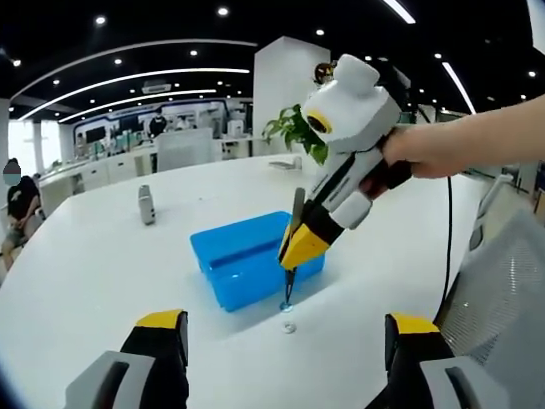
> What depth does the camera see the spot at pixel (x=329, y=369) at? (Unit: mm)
150
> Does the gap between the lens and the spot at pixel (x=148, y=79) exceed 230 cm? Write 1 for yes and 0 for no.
1
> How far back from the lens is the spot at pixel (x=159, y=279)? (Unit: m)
0.273
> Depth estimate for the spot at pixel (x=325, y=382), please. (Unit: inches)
5.4
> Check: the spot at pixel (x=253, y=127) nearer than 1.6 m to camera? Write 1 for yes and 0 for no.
0
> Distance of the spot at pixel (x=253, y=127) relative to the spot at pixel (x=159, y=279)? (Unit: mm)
3388
